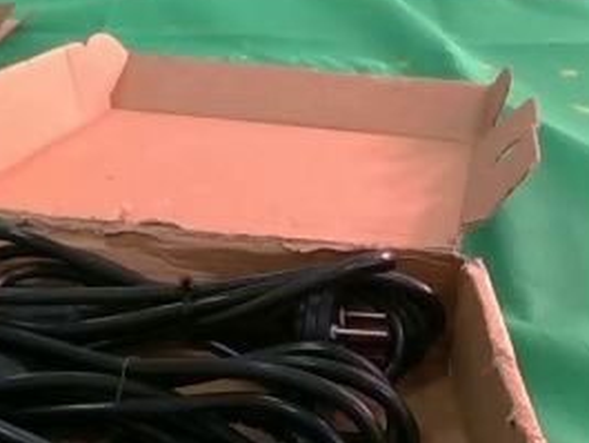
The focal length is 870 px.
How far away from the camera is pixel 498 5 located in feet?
2.26

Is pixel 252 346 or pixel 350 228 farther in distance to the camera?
pixel 350 228

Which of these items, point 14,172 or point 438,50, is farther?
point 438,50

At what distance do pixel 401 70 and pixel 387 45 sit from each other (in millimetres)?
44

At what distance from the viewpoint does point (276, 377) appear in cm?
31.0

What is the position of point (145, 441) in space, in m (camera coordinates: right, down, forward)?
(-0.054, 0.079, 0.317)

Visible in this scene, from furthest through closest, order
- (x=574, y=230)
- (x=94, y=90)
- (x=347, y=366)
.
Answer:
1. (x=94, y=90)
2. (x=574, y=230)
3. (x=347, y=366)

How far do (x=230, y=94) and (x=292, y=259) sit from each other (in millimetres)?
217

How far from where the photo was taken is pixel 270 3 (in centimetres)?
70.8

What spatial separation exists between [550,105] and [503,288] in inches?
7.65

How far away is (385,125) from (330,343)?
0.763 feet

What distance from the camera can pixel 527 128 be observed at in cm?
41.0

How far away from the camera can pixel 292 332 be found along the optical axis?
1.122 ft

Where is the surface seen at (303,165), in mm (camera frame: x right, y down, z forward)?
(5, -32, 500)

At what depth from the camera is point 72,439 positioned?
32.3cm

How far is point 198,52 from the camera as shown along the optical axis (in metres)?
0.64

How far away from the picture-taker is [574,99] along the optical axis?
21.96 inches

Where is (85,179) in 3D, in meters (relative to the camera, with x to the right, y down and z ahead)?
(-0.115, -0.023, 0.482)

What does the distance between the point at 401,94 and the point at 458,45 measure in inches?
4.95

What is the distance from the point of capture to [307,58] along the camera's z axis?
2.047ft

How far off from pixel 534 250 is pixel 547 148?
10.1 cm

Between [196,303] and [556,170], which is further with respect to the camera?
[556,170]

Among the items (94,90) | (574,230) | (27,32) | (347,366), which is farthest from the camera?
(27,32)
